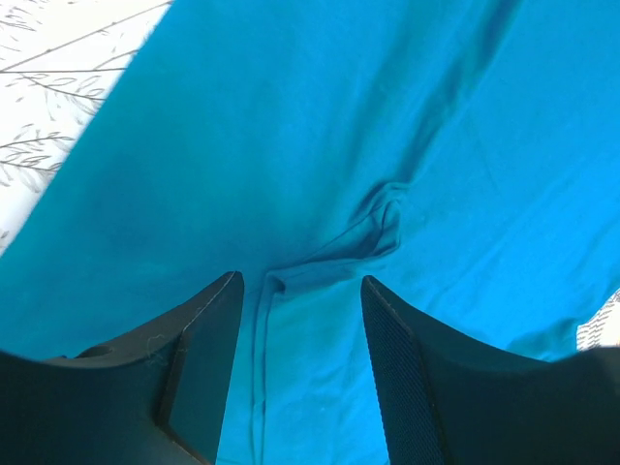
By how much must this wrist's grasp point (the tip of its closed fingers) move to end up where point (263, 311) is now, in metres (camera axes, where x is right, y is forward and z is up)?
(-0.017, 0.032, -0.018)

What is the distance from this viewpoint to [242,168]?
0.501 ft

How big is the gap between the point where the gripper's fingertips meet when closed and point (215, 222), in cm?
4.3

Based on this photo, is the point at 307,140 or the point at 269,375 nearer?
the point at 307,140

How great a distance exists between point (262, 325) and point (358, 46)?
129mm

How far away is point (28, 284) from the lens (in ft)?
0.482

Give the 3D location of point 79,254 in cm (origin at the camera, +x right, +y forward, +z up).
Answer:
(-8.7, 14.8, -0.7)

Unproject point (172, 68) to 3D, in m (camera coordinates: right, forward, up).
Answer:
(-0.045, 0.132, 0.059)

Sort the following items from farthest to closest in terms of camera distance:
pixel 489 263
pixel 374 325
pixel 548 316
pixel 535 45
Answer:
pixel 548 316 > pixel 489 263 > pixel 535 45 > pixel 374 325

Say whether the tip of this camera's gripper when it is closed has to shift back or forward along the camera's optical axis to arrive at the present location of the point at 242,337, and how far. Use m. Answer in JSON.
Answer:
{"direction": "forward", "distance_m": 0.035}

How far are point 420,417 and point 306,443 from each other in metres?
0.176

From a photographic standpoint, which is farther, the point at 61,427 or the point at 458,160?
the point at 458,160

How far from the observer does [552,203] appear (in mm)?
211

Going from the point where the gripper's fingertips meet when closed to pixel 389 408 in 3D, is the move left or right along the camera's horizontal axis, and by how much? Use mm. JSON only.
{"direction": "right", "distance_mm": 24}

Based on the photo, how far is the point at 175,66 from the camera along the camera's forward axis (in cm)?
13.2

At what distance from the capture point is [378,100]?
0.516 feet

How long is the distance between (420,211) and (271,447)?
0.155 m

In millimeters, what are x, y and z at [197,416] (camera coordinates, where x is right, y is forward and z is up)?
(-25, 89, -42)

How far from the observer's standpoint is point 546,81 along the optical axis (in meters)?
0.178

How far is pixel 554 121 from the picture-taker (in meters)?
0.189

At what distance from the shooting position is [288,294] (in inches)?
7.12

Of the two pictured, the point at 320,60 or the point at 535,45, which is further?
the point at 535,45

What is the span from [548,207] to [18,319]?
265 millimetres

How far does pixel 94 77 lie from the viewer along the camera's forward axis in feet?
0.414

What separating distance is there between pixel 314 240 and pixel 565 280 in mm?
178

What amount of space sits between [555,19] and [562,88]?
0.105ft

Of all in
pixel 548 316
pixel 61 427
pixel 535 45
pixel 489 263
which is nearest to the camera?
pixel 61 427
